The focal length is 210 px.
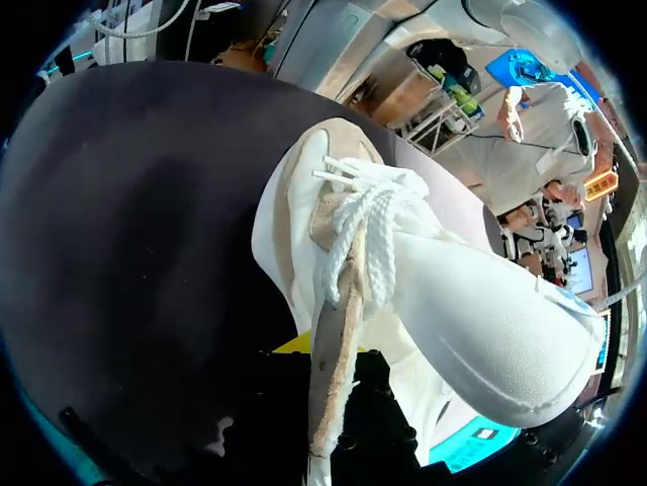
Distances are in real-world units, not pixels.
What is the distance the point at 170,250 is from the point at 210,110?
0.203 m

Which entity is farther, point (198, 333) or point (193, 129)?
point (193, 129)

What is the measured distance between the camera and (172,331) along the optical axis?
15.0 centimetres

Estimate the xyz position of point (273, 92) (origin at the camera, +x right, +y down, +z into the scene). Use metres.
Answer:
(-0.080, -0.260, 0.283)

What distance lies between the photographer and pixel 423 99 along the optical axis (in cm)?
141.4

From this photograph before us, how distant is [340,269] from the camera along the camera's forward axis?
0.250 feet

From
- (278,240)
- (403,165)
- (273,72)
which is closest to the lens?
(278,240)

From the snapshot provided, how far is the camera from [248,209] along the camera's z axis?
0.216 metres

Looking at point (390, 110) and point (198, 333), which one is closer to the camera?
point (198, 333)

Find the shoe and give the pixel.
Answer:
[435, 294]

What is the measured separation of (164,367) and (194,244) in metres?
0.125

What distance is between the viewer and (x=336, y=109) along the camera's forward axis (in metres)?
0.335

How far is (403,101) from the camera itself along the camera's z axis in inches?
59.32

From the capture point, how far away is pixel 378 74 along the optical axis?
5.219 ft

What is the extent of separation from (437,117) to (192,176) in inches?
79.10

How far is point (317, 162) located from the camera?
11.4 centimetres

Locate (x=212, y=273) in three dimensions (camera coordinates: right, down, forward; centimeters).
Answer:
(-10.2, 2.4, 18.3)

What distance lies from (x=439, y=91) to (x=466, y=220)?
166.7 centimetres
